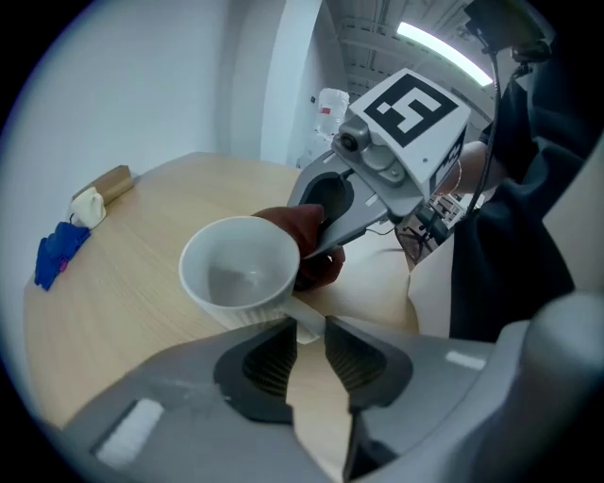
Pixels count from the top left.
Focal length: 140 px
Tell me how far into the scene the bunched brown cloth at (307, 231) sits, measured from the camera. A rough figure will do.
12cm

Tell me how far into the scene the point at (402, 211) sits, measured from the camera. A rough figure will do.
10cm

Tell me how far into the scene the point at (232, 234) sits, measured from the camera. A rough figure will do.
12cm

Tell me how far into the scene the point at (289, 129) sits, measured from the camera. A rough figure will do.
100cm

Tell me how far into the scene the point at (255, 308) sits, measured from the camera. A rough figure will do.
9cm

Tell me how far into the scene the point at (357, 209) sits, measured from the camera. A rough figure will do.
12cm

